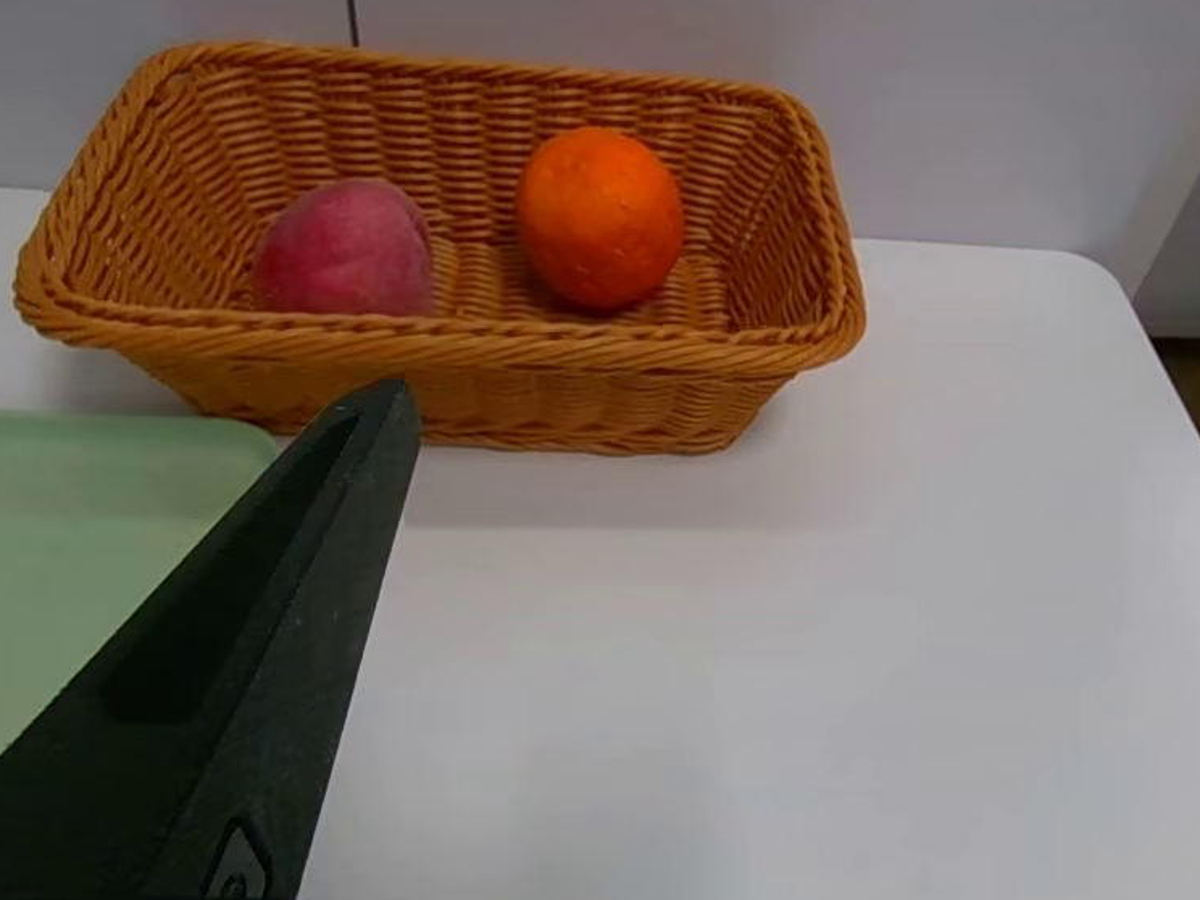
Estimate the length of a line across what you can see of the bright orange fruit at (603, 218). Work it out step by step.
Actual size ≈ 7.0 cm
Edge pixels: (516, 218), (683, 218)
Size in pixels = 683 - 516 = 167 px
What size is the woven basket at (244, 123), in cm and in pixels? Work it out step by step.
Actual size ≈ 29.4 cm
Edge pixels: (39, 221), (858, 279)
Size in pixels = √((858 - 39)² + (279 - 221)²) = 821 px
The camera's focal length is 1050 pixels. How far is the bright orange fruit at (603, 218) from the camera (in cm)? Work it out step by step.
Distance = focal length × actual size / size in pixels = 1050 × 7.0 / 167 = 44.0 cm
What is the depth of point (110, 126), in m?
0.41
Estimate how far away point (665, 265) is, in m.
0.46
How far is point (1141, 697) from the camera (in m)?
0.39
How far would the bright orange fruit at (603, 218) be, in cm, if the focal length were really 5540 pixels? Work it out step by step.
Distance = focal length × actual size / size in pixels = 5540 × 7.0 / 167 = 232.2 cm
